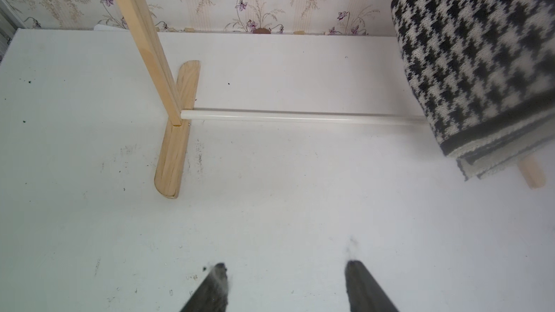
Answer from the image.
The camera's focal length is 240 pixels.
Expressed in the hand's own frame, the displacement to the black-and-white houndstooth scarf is 8.1 in right, 3.0 in up and 6.9 in forward.
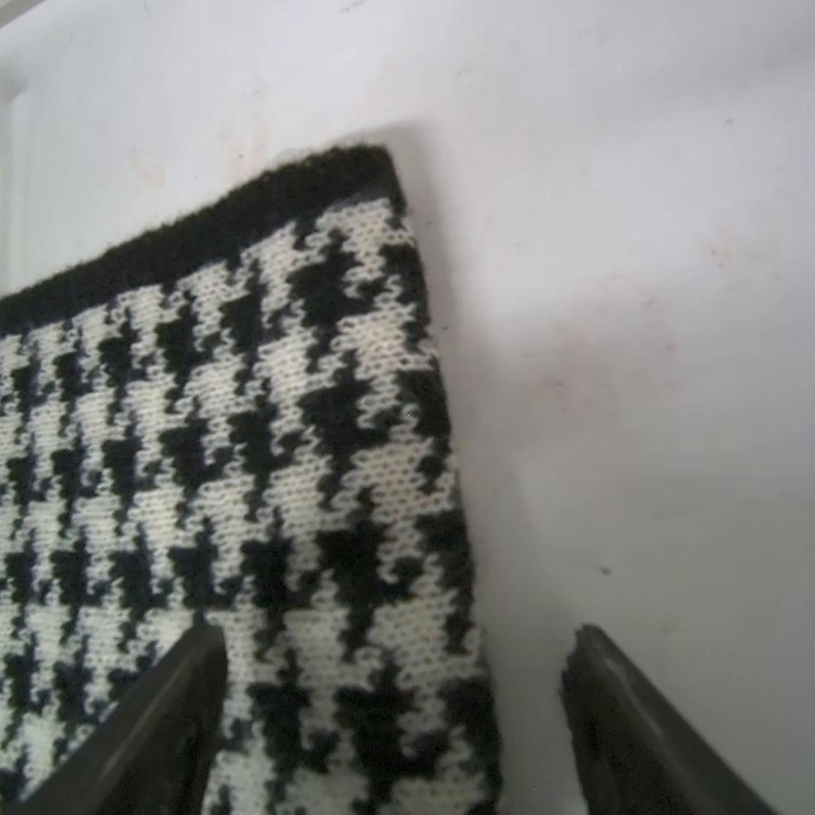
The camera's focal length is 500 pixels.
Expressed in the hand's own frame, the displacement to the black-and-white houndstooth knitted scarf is 1.7 in left, 0.7 in up and 1.3 in forward.
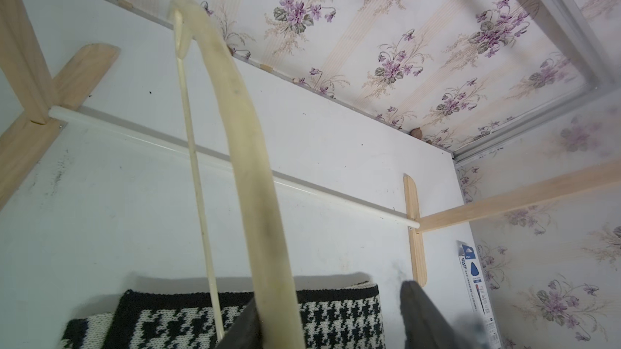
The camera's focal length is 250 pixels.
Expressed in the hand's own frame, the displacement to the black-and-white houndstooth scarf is 7.2 in left, 6.9 in down and 3.1 in forward.
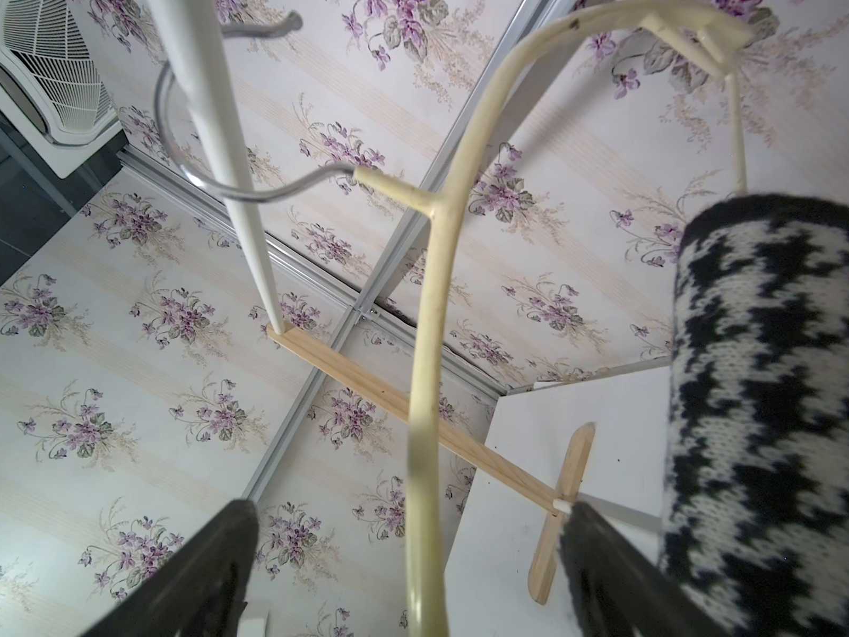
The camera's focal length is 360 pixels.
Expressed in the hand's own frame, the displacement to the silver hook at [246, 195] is 2.5 in left, 2.5 in up and 3.4 in forward.
